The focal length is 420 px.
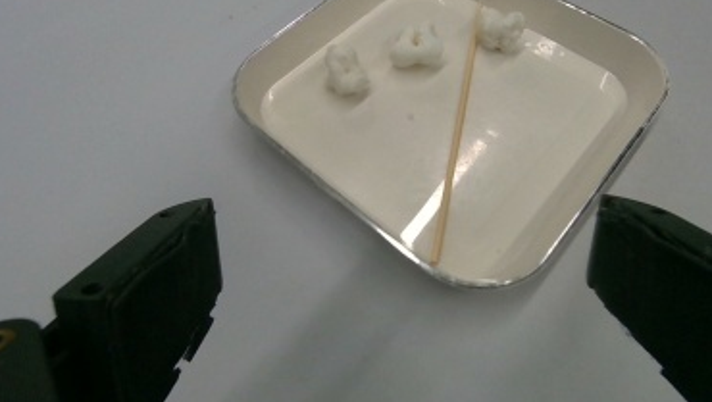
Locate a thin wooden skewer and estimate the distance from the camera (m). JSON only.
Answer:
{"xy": [453, 156], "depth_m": 0.179}

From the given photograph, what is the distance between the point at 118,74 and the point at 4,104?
0.180ft

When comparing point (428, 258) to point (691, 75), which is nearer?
point (428, 258)

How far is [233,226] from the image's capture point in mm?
170

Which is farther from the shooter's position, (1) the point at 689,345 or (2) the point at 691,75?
(2) the point at 691,75

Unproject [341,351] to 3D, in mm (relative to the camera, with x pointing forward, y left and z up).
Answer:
(146, 5, -52)

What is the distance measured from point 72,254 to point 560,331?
0.188 metres

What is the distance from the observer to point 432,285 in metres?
0.156

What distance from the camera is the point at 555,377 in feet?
0.459

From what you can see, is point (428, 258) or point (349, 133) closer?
point (428, 258)

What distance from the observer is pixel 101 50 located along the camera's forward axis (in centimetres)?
22.0

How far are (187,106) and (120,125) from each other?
3.2 cm

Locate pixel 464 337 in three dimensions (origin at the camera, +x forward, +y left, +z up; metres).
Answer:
(0.147, -0.038, -0.048)

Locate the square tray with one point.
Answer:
[318,166]

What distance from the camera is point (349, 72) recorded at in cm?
18.5

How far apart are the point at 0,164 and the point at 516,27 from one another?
244 millimetres

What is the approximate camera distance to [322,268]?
0.526 ft

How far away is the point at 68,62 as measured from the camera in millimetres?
216

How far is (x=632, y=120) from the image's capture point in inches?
7.07
